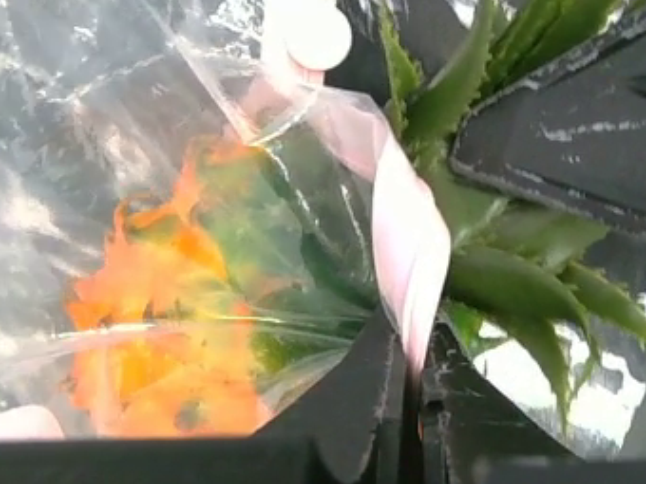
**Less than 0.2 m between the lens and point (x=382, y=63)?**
no

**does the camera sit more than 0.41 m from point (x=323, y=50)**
no

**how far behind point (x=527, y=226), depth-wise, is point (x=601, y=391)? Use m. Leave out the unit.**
0.151

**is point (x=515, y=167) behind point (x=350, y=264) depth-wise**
no

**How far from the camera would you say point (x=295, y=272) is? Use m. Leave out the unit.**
0.177

